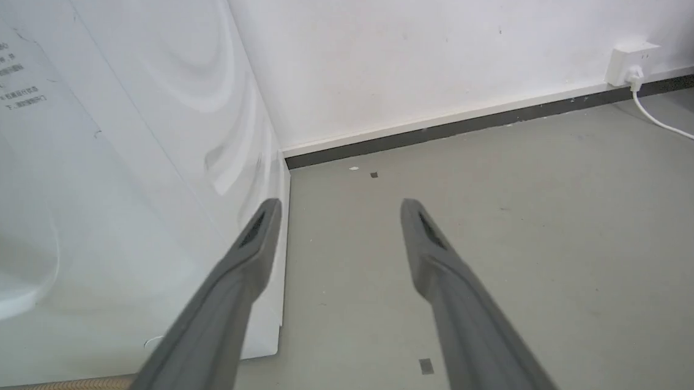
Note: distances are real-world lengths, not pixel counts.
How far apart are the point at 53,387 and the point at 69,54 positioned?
412 millimetres

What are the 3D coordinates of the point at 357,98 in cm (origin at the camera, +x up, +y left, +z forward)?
(24.1, -2.4, 74.3)

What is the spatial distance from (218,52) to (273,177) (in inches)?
10.64

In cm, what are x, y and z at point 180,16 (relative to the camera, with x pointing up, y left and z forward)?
(22.0, 20.5, 35.1)

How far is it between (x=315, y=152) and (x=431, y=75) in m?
0.35

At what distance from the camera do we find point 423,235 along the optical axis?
0.09m

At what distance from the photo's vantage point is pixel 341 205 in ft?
2.36

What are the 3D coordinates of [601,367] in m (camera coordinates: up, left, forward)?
(-0.229, -0.338, 0.396)

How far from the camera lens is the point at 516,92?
2.574ft

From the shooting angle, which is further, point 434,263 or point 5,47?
point 5,47

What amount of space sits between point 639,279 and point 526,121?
1.618ft

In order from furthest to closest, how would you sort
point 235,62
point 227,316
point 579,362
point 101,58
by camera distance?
point 235,62
point 579,362
point 101,58
point 227,316

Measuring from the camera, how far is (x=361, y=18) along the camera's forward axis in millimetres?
633

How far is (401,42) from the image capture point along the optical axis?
2.207ft

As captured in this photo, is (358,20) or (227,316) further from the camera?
(358,20)

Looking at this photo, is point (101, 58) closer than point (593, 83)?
Yes

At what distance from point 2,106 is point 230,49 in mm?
412

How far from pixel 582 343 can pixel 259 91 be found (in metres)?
0.76

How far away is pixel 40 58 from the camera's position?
0.16 metres

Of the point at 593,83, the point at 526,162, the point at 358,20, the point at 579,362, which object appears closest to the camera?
the point at 579,362

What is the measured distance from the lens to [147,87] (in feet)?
0.85

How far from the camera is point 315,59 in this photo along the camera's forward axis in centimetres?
67.6

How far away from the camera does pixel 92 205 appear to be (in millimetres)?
233
